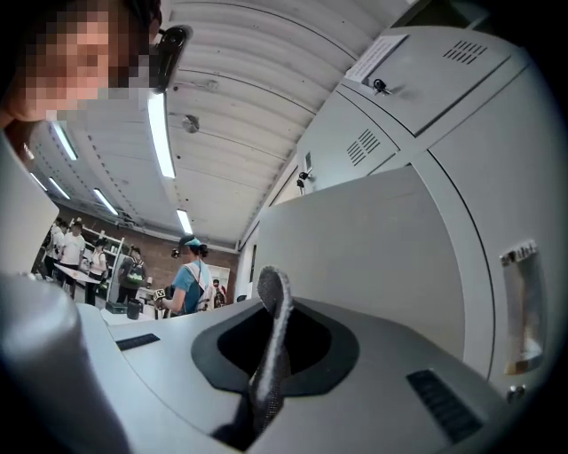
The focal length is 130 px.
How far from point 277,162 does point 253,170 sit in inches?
15.61

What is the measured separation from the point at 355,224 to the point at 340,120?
0.340 meters

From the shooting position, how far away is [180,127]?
3.941ft

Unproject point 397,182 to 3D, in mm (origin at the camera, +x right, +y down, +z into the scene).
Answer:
(147, -61, 136)

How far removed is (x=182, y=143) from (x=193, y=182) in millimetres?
776

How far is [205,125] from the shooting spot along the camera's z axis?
124.9 centimetres

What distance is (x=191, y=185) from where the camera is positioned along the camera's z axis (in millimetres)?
2145

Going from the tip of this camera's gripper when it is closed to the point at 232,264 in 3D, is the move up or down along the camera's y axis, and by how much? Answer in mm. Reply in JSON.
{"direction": "down", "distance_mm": 1075}

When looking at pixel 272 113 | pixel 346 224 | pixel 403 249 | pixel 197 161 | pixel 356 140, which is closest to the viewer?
pixel 403 249

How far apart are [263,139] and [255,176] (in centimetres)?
65.2

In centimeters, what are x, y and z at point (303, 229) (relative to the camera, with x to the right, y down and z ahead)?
(2.8, -0.1, 18.2)

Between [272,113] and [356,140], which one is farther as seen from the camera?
[272,113]

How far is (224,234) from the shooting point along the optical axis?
12.886ft

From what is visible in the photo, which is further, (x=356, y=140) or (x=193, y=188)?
(x=193, y=188)

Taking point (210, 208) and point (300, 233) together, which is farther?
point (210, 208)

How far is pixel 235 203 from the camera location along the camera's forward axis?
8.680 ft

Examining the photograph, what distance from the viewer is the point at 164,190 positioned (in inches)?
85.08

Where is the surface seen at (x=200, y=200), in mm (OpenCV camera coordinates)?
(-1733, -614, 2537)

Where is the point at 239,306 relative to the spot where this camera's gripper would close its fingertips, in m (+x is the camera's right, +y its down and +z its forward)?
(-0.025, 0.003, -0.018)

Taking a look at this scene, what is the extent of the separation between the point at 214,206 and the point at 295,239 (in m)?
2.989

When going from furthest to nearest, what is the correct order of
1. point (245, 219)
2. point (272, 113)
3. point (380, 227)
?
1. point (245, 219)
2. point (272, 113)
3. point (380, 227)

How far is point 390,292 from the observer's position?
0.101 m

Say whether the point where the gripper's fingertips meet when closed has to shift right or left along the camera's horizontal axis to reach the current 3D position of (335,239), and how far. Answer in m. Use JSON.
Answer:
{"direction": "right", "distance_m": 0.070}

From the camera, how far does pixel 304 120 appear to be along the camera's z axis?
1270 millimetres

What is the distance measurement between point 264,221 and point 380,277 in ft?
0.606

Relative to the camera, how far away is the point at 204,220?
10.513 feet

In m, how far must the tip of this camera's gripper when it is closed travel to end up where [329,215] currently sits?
0.117
